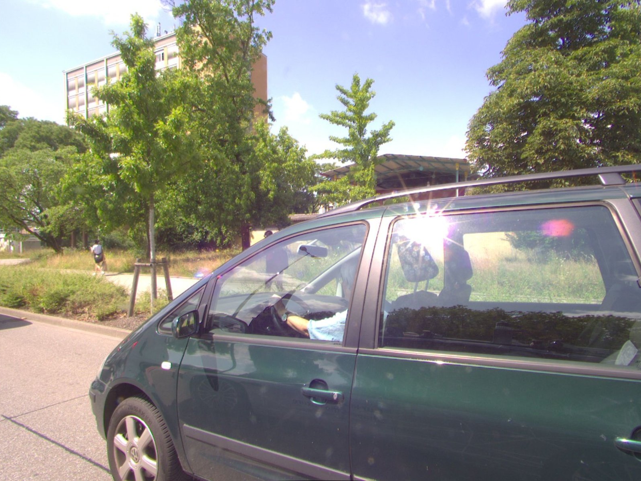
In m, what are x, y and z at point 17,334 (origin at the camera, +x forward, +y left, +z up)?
(7.20, 5.55, -1.65)

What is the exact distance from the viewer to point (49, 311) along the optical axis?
9.08 meters

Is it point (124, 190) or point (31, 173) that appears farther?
point (31, 173)

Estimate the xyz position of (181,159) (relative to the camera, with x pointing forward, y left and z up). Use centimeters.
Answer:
(810, 285, 159)

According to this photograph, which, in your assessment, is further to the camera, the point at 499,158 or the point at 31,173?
the point at 31,173

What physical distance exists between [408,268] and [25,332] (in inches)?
329

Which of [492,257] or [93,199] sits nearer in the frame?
[492,257]

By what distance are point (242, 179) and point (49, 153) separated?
19733 mm

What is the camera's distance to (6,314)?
30.6 ft

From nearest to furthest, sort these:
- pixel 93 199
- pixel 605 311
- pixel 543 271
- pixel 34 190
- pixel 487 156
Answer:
pixel 543 271 → pixel 605 311 → pixel 487 156 → pixel 93 199 → pixel 34 190

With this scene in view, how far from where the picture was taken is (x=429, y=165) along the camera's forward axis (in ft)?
149

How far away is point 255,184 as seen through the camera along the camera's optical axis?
20645 millimetres

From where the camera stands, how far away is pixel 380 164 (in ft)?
54.2

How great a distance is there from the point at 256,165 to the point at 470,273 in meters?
21.5

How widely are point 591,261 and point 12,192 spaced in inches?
1474

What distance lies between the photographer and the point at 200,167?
8.53 m

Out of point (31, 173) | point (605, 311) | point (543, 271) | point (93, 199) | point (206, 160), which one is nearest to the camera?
point (543, 271)

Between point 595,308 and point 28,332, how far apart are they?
8.72 metres

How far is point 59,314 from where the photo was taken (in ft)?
28.9

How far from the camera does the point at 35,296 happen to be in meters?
9.25

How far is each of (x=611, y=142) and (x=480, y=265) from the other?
14390 millimetres

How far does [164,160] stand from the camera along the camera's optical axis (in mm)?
7497

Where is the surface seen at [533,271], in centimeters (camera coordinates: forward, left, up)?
(133, -72, -10)
